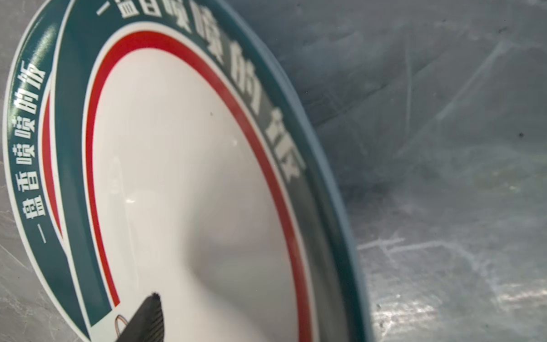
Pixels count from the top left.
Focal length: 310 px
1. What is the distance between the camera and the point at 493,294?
123 mm
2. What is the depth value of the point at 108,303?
168 mm
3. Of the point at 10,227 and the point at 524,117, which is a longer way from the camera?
the point at 10,227
